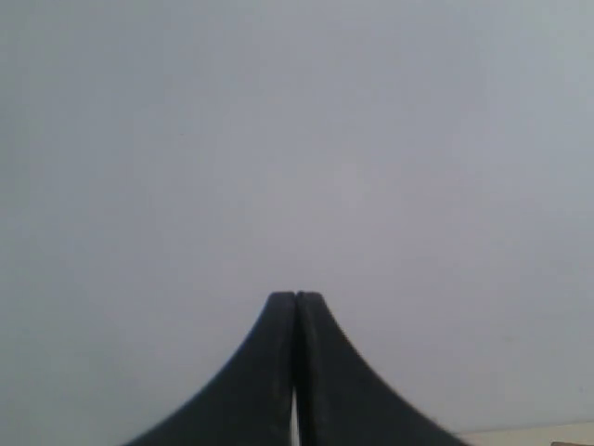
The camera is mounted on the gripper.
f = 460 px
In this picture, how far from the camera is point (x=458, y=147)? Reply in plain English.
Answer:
58.2 cm.
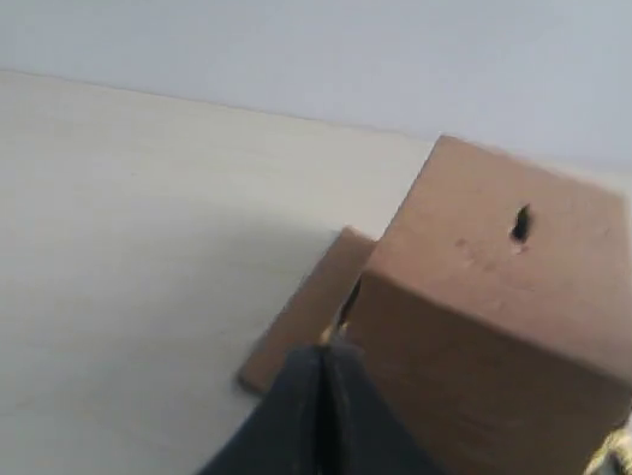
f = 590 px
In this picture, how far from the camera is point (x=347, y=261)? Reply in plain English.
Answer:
45.3 cm.
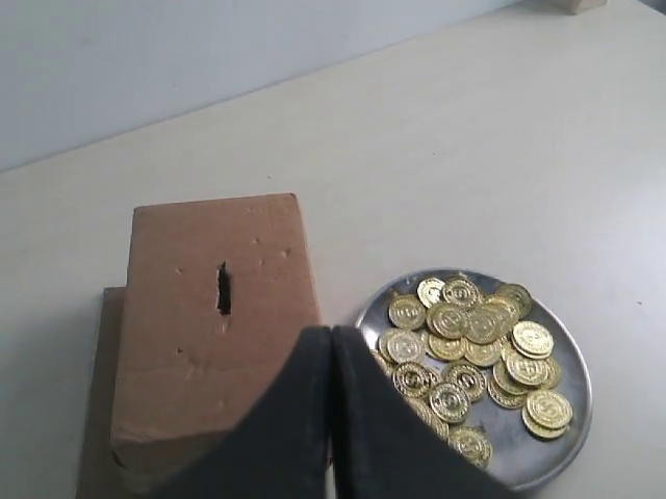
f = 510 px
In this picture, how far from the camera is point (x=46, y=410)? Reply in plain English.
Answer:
41.2 cm.
